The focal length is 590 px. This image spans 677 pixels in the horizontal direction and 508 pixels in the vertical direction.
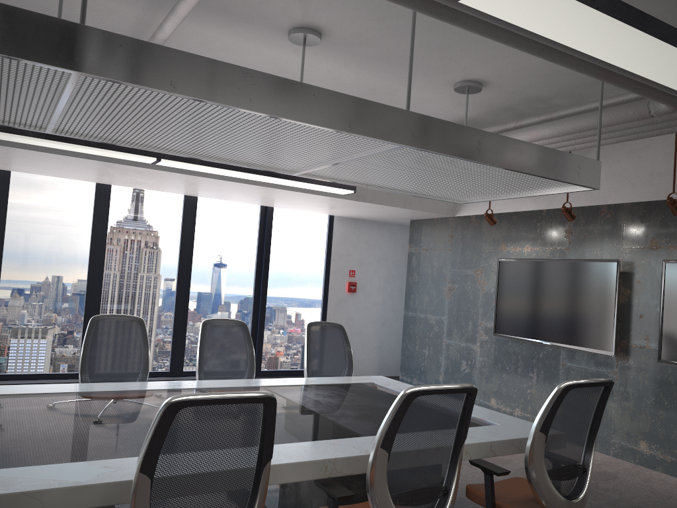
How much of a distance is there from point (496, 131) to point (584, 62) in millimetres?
2611

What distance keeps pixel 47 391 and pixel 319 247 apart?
232 inches

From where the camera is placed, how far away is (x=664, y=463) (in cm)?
539

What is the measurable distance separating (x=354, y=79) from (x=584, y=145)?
6.73ft

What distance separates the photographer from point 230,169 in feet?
17.5

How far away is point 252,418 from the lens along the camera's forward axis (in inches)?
81.7

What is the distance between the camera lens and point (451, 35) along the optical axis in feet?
13.7

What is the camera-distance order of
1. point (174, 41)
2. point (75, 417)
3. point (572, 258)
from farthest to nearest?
point (572, 258) → point (174, 41) → point (75, 417)

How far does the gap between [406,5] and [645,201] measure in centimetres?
418

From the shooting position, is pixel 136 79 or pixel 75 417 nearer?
pixel 136 79

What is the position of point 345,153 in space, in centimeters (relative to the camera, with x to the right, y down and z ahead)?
(4, -61, 352)

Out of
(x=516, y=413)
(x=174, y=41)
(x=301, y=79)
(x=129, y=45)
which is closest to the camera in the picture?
(x=129, y=45)

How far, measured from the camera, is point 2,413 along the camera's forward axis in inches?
118

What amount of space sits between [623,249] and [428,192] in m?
2.48

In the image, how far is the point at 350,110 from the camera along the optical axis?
117 inches

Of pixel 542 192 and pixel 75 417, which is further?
pixel 542 192

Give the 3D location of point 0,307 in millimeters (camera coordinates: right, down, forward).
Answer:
(-4047, 645, 7016)

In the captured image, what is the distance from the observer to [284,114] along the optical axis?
2.77 m

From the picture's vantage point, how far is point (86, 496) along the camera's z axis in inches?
83.3

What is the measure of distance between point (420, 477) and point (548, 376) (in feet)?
14.7

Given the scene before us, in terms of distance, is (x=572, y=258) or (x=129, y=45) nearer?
(x=129, y=45)

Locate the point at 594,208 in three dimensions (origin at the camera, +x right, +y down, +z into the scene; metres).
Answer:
(2.72, -0.48, 6.24)

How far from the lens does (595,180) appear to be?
156 inches
